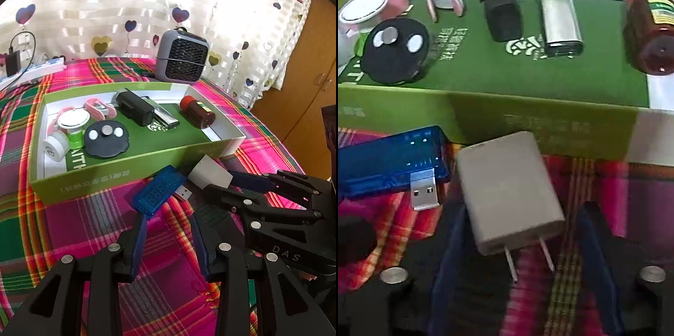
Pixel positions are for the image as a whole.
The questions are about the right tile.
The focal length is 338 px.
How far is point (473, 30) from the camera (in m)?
0.21
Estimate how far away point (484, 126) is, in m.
0.14
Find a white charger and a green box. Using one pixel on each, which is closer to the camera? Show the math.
White charger: at (508, 199), depth ≈ 10.9 cm
Green box: at (576, 136), depth ≈ 13.1 cm
Depths: 10.9 < 13.1
Closer: white charger
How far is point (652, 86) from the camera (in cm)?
16.3
